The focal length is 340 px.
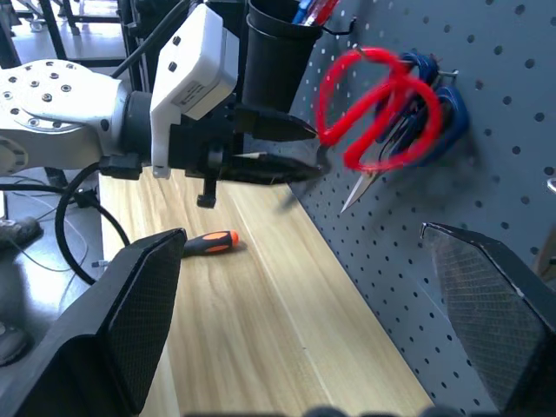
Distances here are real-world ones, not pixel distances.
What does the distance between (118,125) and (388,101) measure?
0.635ft

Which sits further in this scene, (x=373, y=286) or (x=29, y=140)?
(x=373, y=286)

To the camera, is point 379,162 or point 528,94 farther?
point 379,162

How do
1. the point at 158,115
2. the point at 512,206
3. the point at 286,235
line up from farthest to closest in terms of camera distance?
the point at 286,235
the point at 512,206
the point at 158,115

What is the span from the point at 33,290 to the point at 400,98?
1.359 m

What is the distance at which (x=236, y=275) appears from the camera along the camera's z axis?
42.1 cm

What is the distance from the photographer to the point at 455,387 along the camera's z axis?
304 millimetres

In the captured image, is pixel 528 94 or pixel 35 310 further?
pixel 35 310

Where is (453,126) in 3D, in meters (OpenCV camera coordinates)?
(0.130, -0.060, 0.247)

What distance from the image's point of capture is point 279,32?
32.8 cm

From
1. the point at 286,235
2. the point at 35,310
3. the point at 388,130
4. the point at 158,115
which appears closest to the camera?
the point at 158,115

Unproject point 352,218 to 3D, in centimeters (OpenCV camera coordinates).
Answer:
(9.4, 1.1, 41.1)

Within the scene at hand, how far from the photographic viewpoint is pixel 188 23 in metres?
0.173

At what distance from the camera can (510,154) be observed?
0.223m

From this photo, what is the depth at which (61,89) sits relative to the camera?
205 millimetres

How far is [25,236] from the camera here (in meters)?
1.326

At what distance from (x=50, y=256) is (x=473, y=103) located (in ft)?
4.807

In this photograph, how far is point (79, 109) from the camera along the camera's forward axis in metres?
0.201

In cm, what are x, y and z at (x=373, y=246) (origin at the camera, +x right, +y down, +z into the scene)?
(11.0, 4.1, 37.8)

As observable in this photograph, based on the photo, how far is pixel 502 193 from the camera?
0.763 feet

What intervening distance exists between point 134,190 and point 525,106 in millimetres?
482

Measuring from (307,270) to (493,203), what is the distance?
9.58 inches

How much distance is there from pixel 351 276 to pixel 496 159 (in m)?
0.241
